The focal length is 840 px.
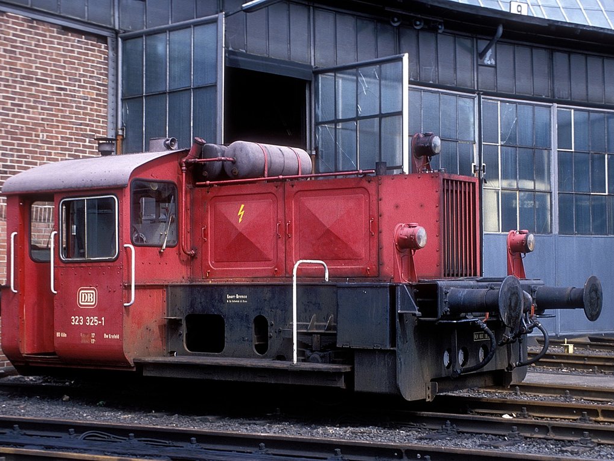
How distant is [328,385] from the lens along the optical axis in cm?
793

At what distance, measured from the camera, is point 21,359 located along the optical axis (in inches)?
388

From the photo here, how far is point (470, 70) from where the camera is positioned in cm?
1865

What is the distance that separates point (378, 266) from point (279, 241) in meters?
1.18

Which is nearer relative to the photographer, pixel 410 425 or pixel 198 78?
pixel 410 425

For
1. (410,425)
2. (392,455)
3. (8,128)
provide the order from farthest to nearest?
(8,128) > (410,425) > (392,455)

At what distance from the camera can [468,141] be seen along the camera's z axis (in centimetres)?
1856

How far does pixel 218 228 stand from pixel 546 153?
12.3 metres

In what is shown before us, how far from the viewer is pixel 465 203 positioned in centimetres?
872

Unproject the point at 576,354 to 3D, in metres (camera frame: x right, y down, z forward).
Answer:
(4.53, 2.08, 14.11)

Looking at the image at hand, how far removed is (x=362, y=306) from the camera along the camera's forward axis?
787 cm

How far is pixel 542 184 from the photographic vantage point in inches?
770

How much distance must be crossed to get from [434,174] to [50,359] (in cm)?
487

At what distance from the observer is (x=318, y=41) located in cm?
1645

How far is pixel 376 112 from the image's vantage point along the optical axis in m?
15.5

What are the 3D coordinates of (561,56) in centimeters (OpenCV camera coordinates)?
(600, -410, 1979)

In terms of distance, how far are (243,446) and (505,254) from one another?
42.2 ft

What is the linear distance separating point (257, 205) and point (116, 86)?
6.28 m

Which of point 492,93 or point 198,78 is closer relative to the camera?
point 198,78

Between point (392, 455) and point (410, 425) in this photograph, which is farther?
point (410, 425)

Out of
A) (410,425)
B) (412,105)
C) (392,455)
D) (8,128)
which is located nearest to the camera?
(392,455)

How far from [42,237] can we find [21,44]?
421 centimetres

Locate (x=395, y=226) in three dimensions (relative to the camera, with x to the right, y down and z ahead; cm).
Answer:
(88, -4, 836)
